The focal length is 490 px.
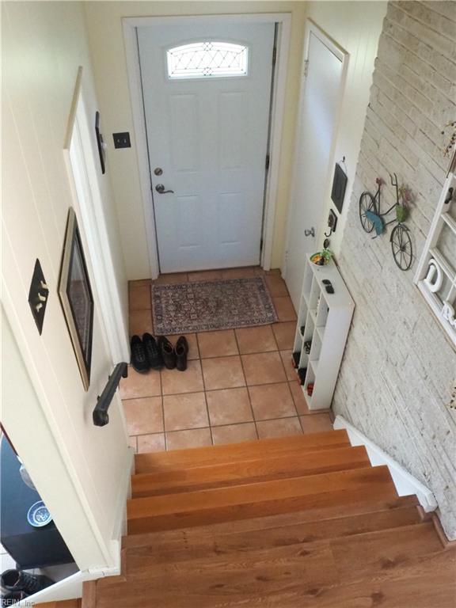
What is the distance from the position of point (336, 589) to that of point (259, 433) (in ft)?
4.78

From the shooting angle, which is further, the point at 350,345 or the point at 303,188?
the point at 303,188

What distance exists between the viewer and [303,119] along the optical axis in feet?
11.7

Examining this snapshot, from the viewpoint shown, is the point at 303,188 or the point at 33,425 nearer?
the point at 33,425

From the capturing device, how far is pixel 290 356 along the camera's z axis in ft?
12.5

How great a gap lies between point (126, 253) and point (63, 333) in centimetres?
284

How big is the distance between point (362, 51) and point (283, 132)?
52.3 inches

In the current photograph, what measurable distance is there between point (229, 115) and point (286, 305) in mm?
1605

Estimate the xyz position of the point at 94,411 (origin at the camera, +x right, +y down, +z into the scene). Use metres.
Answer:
(-0.47, 0.38, 1.73)

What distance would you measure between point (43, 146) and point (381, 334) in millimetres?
1769

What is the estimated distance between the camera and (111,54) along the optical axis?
3.27m

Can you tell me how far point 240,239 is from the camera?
14.5 ft

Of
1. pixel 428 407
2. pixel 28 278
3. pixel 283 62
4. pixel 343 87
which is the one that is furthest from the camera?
pixel 283 62

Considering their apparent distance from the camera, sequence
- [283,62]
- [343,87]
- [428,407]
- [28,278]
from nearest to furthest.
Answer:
[28,278] < [428,407] < [343,87] < [283,62]

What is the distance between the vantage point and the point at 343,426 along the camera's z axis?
10.2 ft

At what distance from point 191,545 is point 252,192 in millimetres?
2896

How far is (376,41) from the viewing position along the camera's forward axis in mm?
2342

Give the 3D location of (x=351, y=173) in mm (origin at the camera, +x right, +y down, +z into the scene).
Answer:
(703, -744, 2797)

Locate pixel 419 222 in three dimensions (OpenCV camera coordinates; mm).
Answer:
(798, -337, 2035)

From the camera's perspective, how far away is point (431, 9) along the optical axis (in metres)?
1.84

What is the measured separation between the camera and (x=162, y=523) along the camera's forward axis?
224 cm

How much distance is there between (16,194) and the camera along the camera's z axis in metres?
1.11

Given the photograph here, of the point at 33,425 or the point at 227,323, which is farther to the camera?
the point at 227,323
